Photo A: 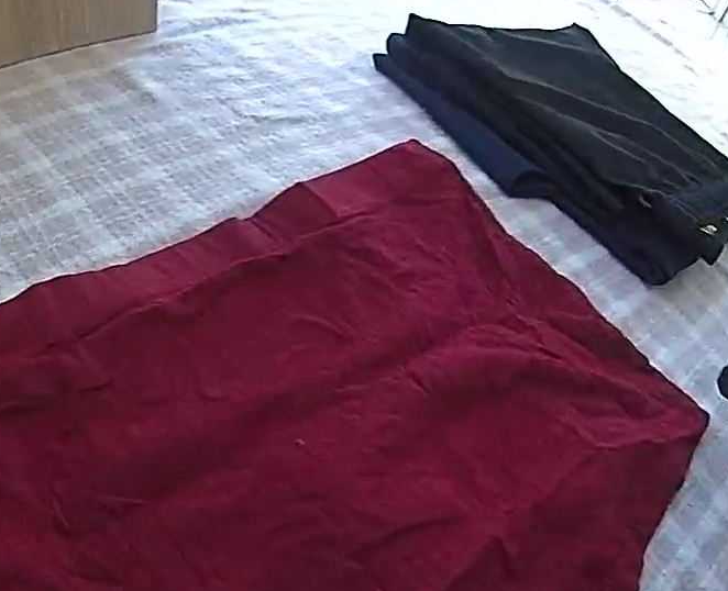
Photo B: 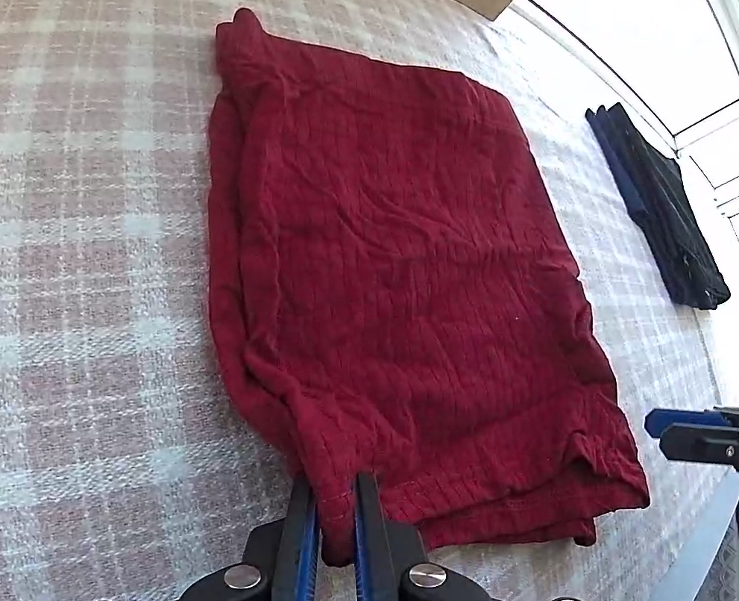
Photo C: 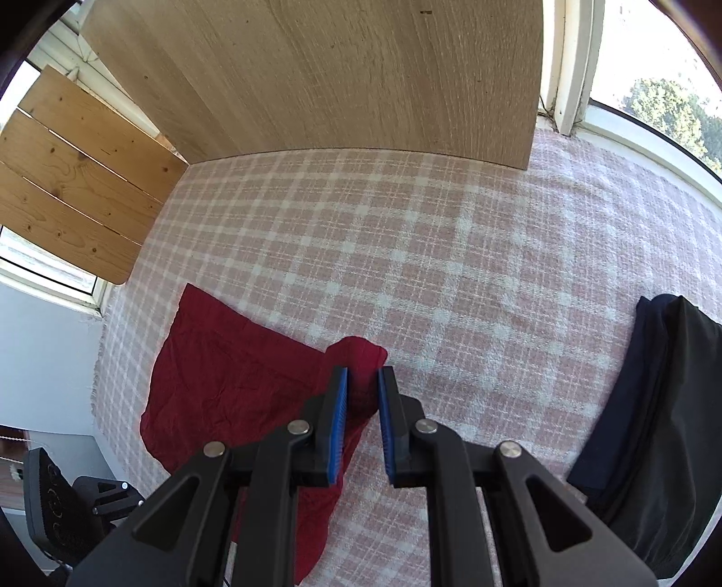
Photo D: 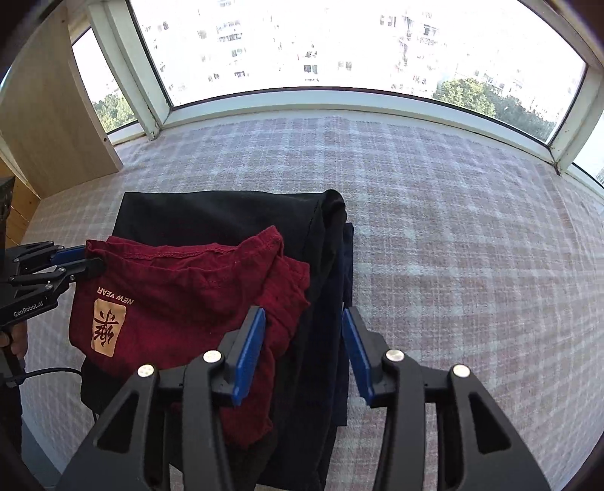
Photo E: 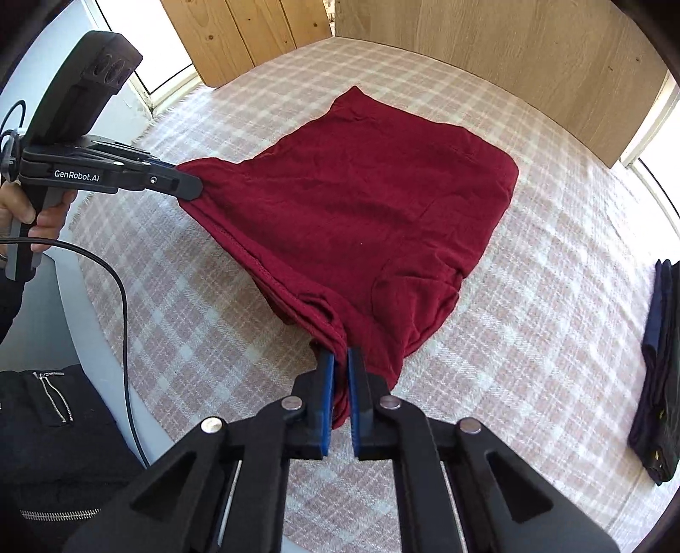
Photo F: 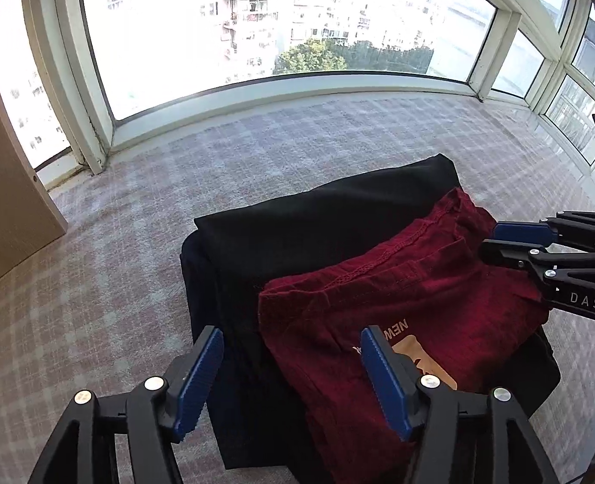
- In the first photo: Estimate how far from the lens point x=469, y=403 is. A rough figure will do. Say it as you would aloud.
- twenty-eight centimetres
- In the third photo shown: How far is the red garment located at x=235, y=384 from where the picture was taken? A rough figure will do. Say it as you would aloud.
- twenty-five centimetres
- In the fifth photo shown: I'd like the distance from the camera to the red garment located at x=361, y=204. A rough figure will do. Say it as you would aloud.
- twenty centimetres
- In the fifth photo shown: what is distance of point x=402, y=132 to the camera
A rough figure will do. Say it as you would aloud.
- twenty-three centimetres
